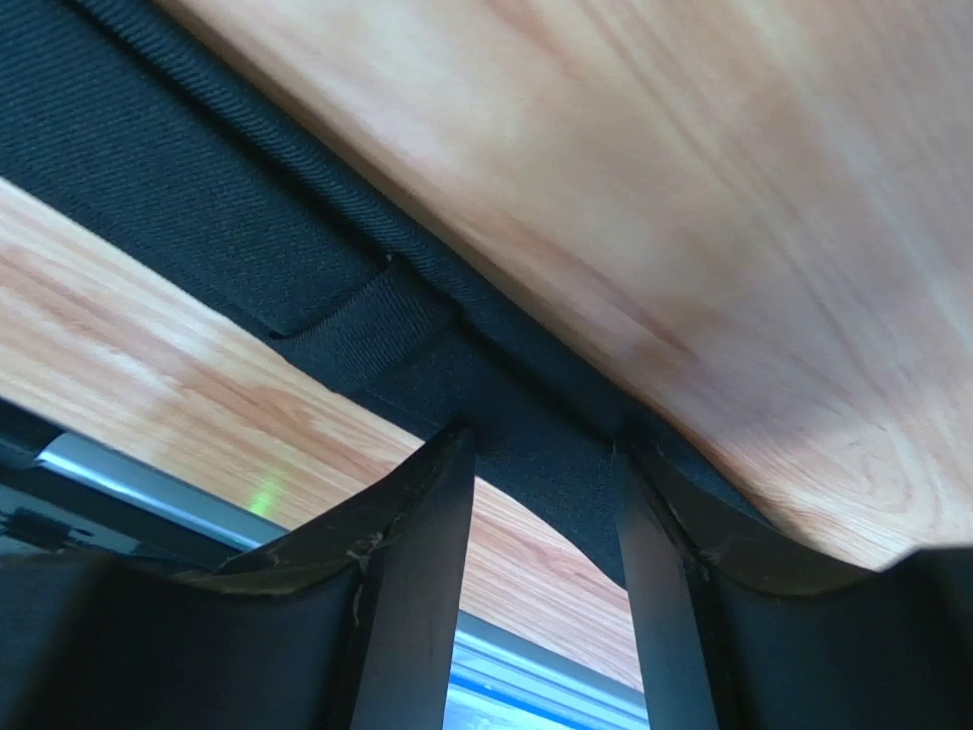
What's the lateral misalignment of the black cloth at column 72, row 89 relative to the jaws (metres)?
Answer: Left by 0.069 metres.
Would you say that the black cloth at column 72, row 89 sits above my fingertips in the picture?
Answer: Yes.
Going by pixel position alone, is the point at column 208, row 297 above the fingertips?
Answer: Yes.
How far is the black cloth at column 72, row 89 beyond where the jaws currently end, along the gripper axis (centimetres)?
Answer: About 0.8 centimetres.
